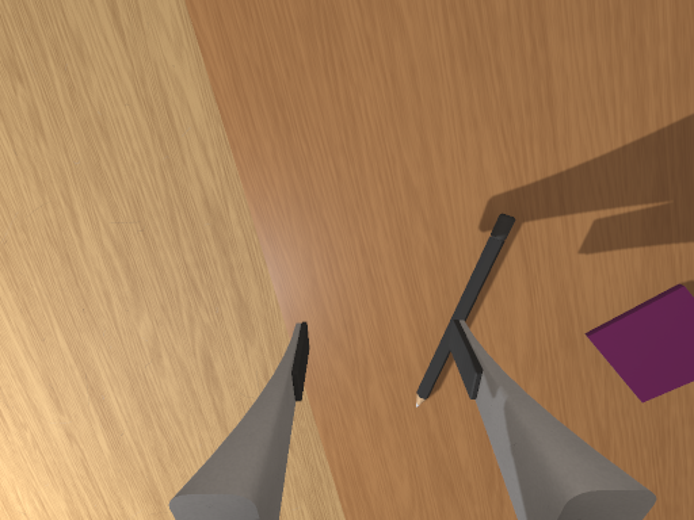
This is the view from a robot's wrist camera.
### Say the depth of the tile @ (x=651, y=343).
Somewhere near 0.170 m.

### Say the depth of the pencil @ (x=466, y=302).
Somewhere near 0.184 m.

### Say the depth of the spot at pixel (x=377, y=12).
Somewhere near 0.165 m.

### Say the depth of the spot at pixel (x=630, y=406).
Somewhere near 0.185 m.

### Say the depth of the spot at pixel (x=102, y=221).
Somewhere near 0.245 m.

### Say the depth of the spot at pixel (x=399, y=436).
Somewhere near 0.229 m.

